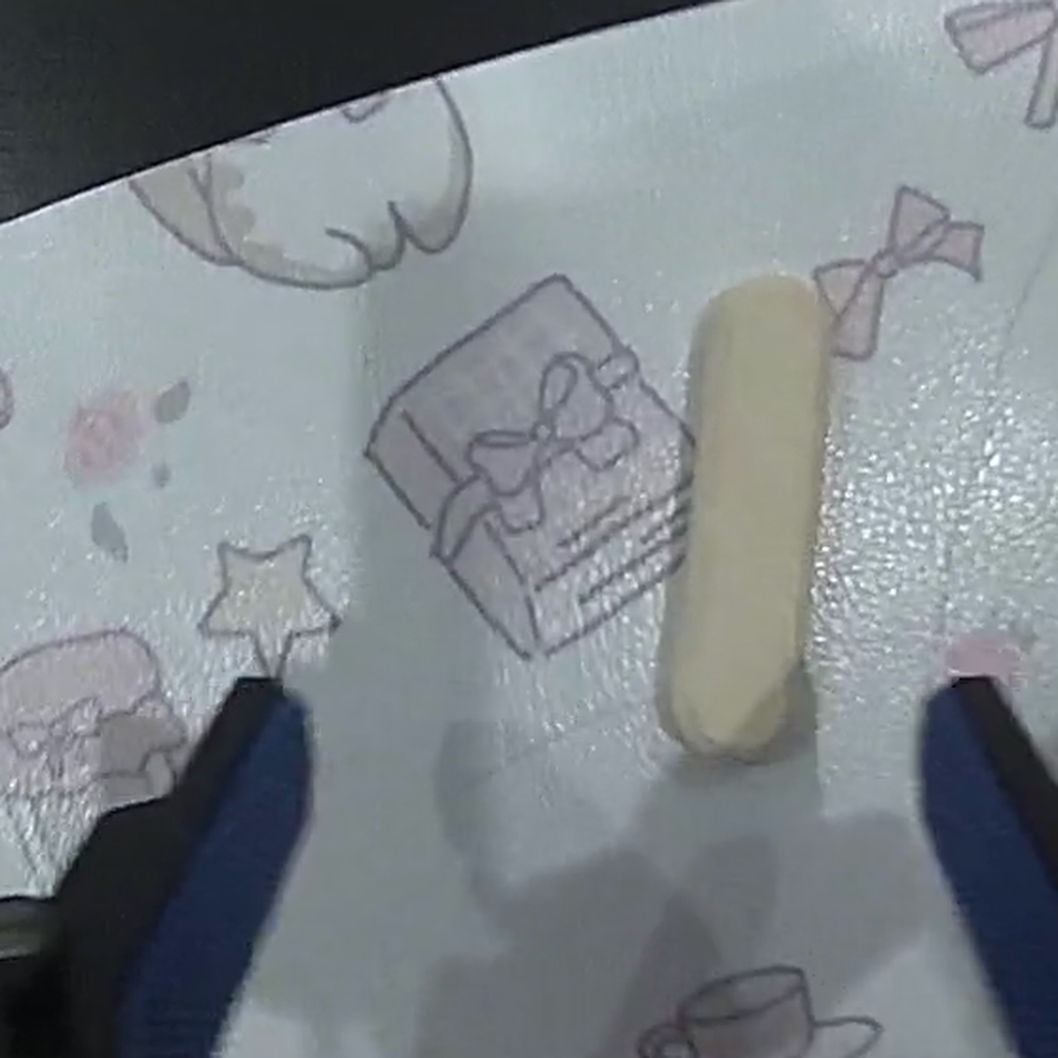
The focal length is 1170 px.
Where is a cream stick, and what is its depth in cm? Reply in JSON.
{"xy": [741, 547], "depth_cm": 15.2}
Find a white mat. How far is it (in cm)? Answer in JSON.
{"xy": [969, 470], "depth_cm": 15.8}
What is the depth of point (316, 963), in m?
0.142
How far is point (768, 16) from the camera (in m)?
0.165
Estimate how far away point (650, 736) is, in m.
0.150
